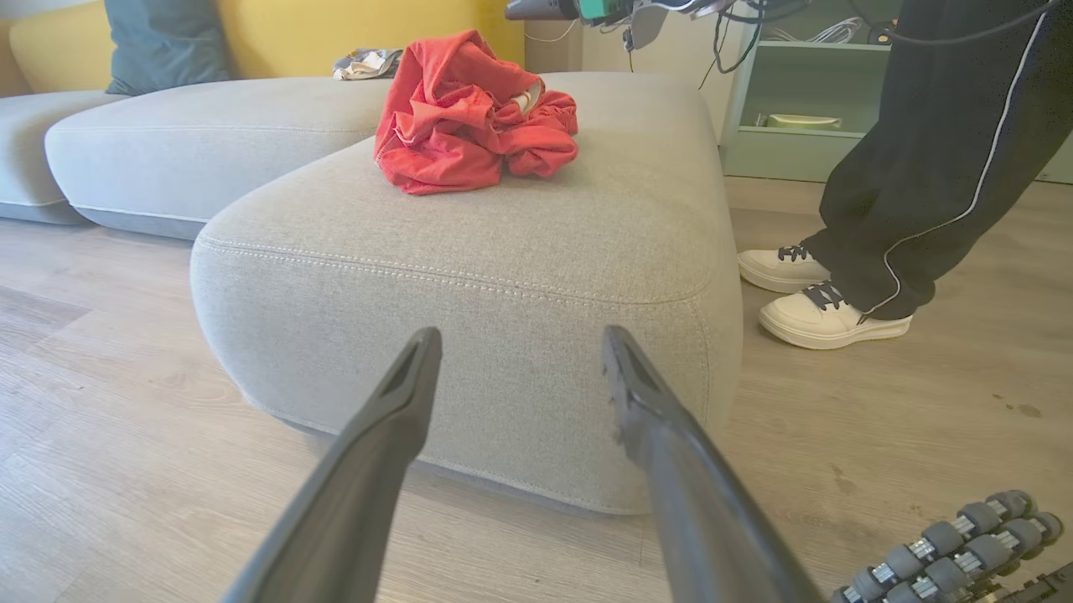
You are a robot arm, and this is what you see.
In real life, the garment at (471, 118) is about 197 millimetres long.
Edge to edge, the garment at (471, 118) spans 134 millimetres.
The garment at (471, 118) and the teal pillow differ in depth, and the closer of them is the garment.
